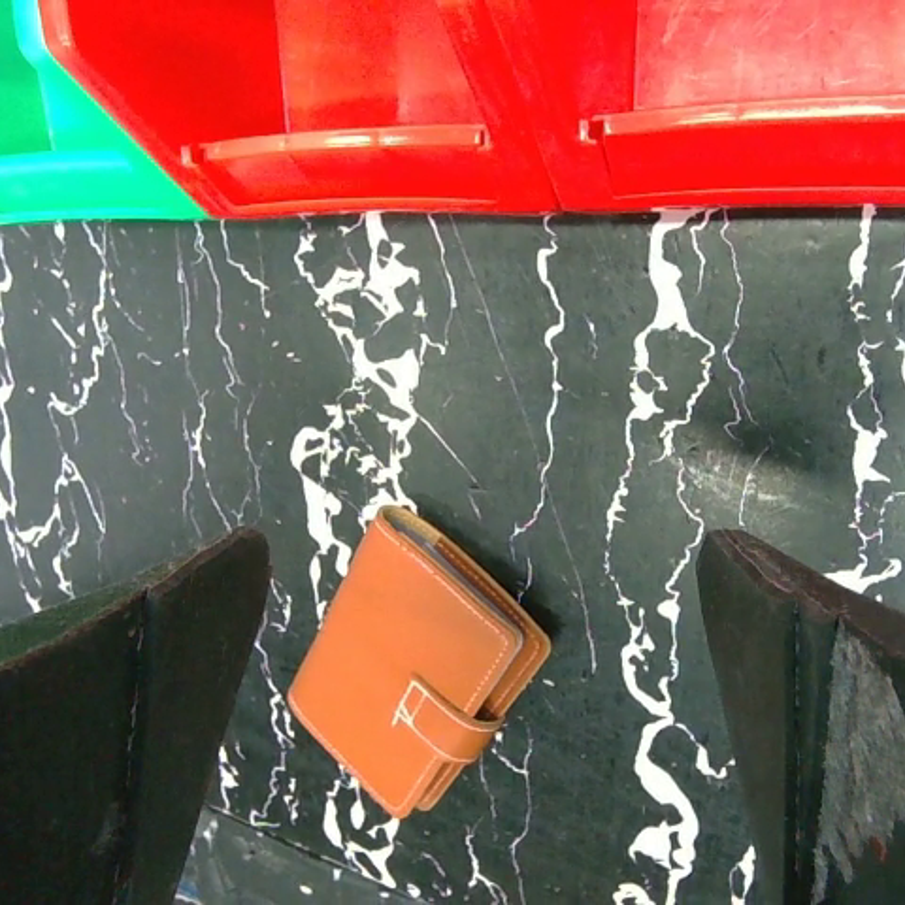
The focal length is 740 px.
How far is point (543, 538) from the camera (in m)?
0.26
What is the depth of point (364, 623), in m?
0.28
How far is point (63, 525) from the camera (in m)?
0.37
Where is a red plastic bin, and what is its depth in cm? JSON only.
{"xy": [279, 108], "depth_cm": 24.4}
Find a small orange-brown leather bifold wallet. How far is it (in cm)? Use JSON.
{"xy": [417, 664], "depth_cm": 26.6}
